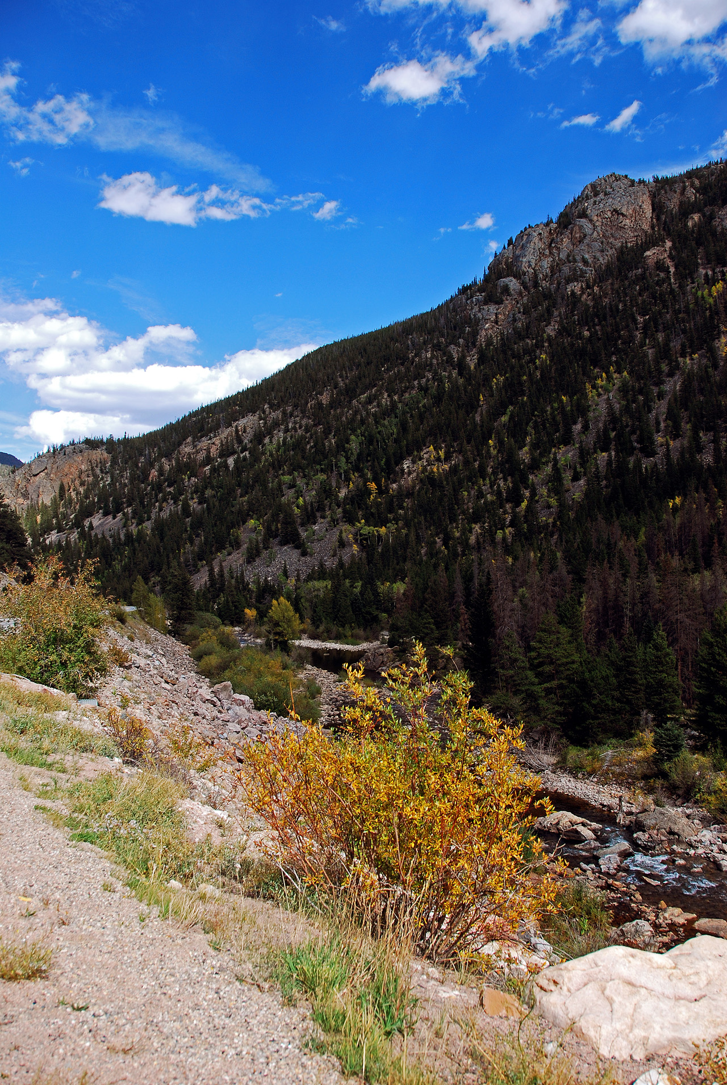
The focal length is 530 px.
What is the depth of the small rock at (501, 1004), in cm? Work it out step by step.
Edges: (482, 1006), (526, 1010)
Real size ≈ 39.2 cm
Apparent size = √((526 − 482)² + (1010 − 1006)²) = 44 px
Distance = focal length × real size ÷ apparent size = 530 × 39.2 ÷ 44 = 472.2 cm
